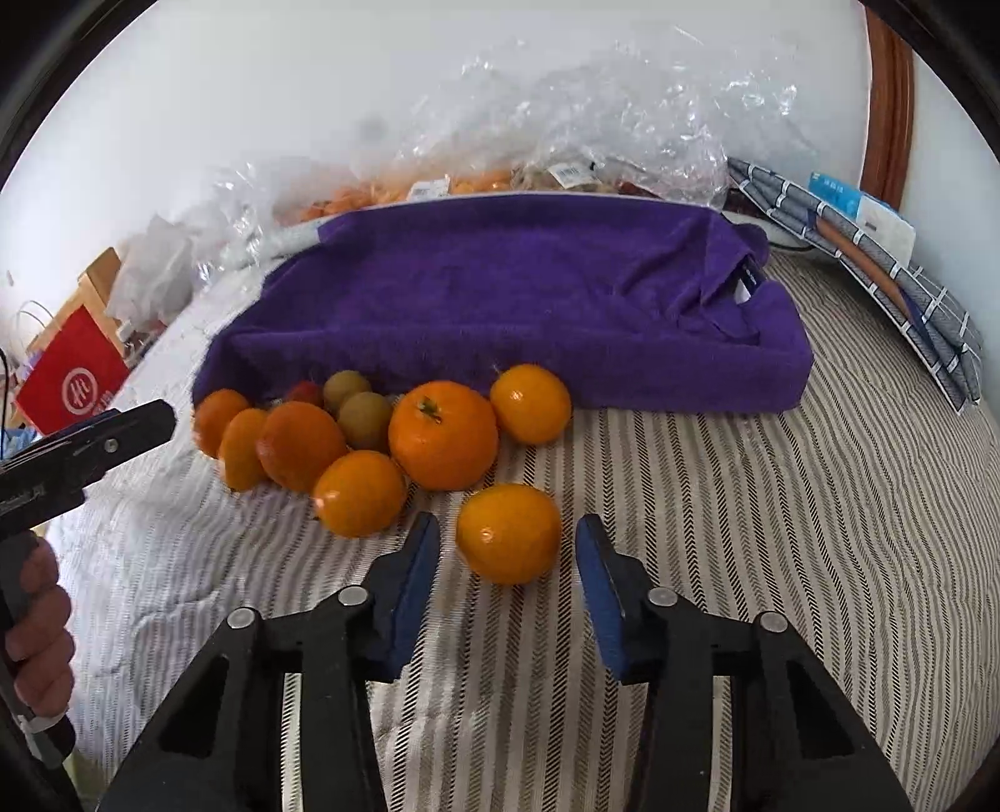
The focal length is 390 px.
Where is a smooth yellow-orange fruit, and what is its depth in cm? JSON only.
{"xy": [508, 528], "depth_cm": 10.8}
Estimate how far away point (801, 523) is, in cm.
12.2
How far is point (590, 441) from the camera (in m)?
0.16
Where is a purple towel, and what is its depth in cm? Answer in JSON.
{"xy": [612, 294], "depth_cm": 21.7}
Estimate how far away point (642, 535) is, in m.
0.13
